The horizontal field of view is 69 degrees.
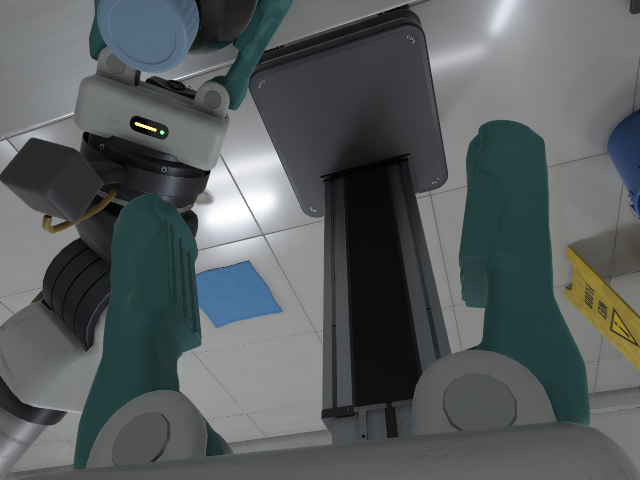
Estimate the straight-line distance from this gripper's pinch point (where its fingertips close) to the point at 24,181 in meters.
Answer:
0.12

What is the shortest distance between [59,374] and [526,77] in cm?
135.9

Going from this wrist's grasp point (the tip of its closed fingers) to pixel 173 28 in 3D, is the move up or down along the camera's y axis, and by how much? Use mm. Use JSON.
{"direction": "up", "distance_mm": 61}

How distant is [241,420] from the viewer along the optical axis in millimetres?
2652

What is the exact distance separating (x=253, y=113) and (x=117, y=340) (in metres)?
1.35

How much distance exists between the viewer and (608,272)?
180.6 centimetres

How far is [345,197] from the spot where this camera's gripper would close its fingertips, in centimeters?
102.2

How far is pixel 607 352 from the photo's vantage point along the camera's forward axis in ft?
7.09

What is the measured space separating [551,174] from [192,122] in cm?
151.0

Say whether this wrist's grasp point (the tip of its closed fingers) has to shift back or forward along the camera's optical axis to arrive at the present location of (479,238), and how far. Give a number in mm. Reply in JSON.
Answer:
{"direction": "back", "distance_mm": 37}

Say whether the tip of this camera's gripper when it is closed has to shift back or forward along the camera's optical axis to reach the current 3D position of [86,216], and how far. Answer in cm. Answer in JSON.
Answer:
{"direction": "forward", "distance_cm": 10.1}

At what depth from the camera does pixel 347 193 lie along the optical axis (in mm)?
1150

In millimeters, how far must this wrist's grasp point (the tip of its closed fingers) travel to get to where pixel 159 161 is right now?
148

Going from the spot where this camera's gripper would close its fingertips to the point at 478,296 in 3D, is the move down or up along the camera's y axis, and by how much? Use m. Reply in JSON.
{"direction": "down", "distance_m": 0.023}

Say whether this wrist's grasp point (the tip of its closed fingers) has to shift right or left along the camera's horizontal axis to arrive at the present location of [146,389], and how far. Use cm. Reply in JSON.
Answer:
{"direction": "left", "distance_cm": 3.0}

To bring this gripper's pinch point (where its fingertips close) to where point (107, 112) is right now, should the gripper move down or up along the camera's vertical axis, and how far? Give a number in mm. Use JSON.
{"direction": "up", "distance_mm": 51}

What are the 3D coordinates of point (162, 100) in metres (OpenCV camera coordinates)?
(-0.081, -0.072, 0.241)

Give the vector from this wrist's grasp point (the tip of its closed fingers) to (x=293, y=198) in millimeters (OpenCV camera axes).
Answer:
(-90, -128, 1461)

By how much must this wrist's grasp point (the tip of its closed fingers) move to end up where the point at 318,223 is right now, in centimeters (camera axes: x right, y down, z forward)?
(-0.5, -4.6, 153.5)

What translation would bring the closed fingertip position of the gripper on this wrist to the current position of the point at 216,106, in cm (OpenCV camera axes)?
(-5.6, -5.9, 13.0)
